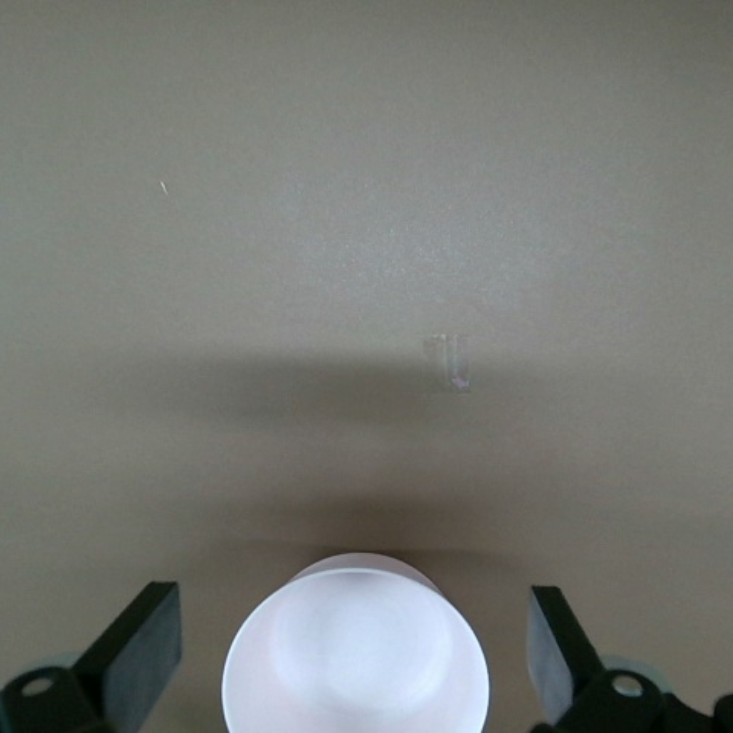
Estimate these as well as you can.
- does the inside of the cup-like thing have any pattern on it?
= no, the inside looks plain and smooth with no print or markings.
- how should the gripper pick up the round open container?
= close the two fingers gently on its opposite sides so it doesn't get squashed or tipped.
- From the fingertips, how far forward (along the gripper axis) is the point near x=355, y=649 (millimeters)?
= 135
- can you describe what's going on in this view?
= a white, round, open container sits at the bottom of the view between two dark gripper fingers. the rest is mostly a plain greyish-beige surface with soft shadows, a small clear patch and a tiny pale fleck.
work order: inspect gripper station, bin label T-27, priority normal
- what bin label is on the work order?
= the bin label is T-27.
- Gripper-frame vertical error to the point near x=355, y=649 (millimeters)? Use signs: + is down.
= 94
